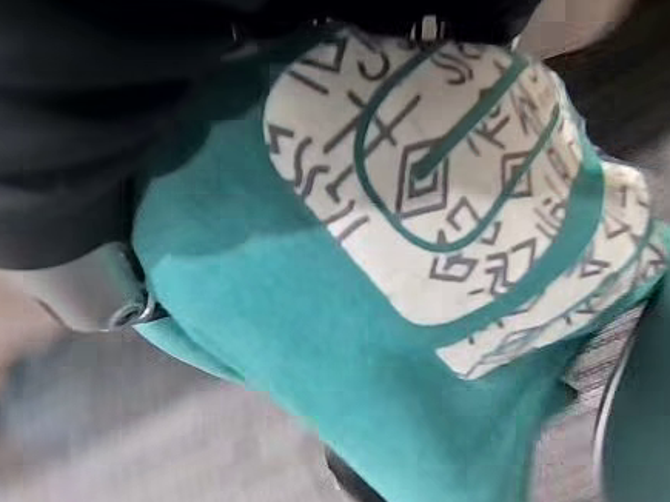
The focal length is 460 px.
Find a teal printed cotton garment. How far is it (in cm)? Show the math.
Pixel: (333, 381)
Endpoints: (303, 420), (562, 86)
Size in the image = √((562 - 303)² + (420 - 86)²) = 423 px
Real size ≈ 8.0 cm
Distance = focal length · real size / size in the image = 460 · 8.0 / 423 = 8.7 cm
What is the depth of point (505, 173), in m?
0.09
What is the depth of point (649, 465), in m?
0.14
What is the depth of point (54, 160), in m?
0.06
